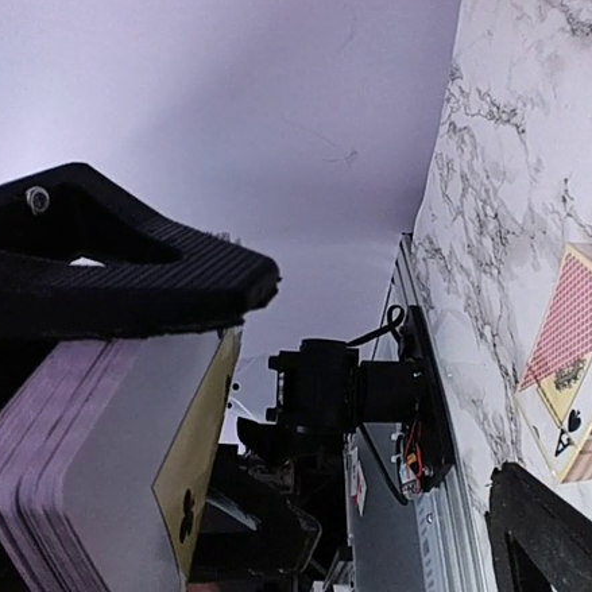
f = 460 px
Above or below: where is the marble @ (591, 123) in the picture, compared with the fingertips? Above
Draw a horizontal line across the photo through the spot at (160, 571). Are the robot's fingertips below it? No
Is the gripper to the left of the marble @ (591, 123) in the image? Yes
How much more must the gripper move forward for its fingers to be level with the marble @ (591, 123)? 145 millimeters
